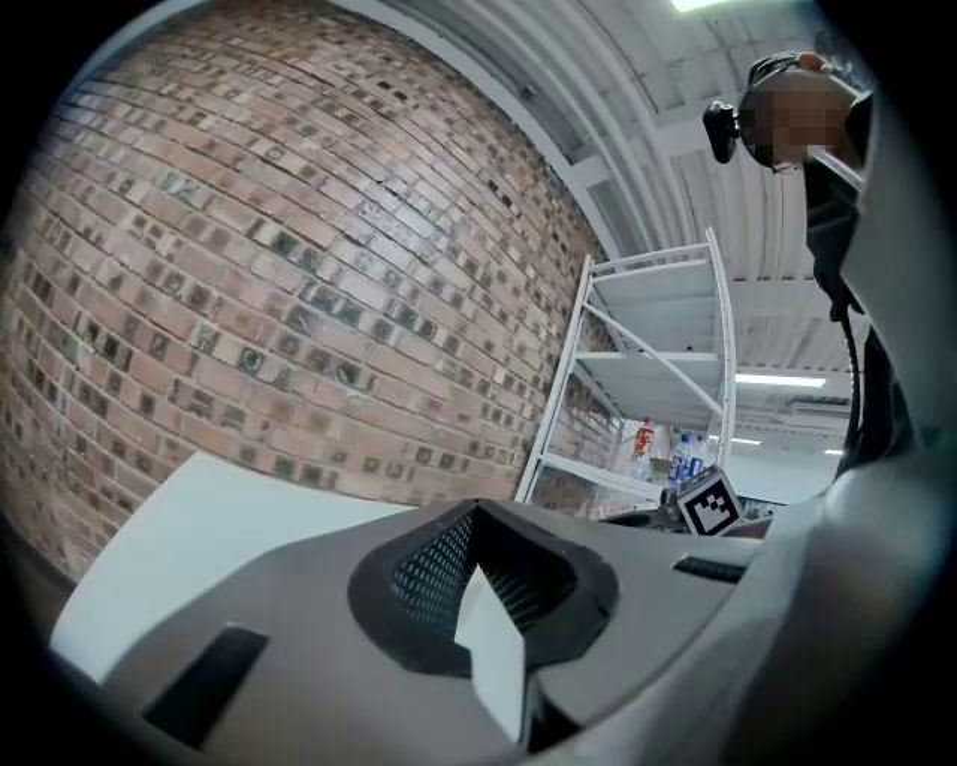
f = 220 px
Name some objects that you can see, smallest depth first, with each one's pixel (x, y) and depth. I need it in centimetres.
- clear plastic bottle: [681, 464]; 61.2 cm
- clear plastic bottle: [640, 464]; 64.0 cm

